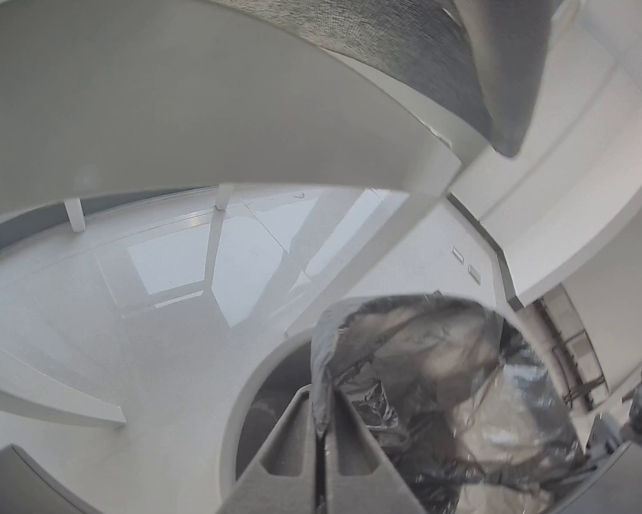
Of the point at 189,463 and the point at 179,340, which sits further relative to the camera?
the point at 179,340

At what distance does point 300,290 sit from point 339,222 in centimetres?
36.6

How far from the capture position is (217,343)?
345 millimetres

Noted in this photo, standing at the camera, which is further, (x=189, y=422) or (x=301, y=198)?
(x=301, y=198)

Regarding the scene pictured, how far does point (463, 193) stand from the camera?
233.2 centimetres

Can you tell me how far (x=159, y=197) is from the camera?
1.522ft

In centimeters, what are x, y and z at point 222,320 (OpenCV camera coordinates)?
(-18.0, 11.5, 37.7)

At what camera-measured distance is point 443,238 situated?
4.427ft

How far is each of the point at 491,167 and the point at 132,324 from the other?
9.927ft

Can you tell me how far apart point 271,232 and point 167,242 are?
26.7 centimetres

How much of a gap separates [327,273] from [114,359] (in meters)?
0.511

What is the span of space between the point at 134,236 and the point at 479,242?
259.6 cm

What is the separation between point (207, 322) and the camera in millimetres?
359

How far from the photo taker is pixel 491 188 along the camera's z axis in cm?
212.4

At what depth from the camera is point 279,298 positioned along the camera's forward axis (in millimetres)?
481

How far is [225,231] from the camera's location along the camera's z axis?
0.522 meters

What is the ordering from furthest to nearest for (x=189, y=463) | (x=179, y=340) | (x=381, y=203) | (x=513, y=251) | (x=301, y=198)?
(x=513, y=251), (x=381, y=203), (x=301, y=198), (x=179, y=340), (x=189, y=463)

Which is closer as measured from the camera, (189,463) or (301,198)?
(189,463)

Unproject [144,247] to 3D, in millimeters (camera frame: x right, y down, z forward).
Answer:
(-356, -23, 378)

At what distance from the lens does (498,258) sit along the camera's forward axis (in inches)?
84.35

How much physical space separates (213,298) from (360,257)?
29.2 centimetres

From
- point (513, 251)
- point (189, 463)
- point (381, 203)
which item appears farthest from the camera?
point (513, 251)

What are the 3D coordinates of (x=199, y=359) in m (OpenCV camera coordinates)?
(-0.197, 0.164, 0.312)
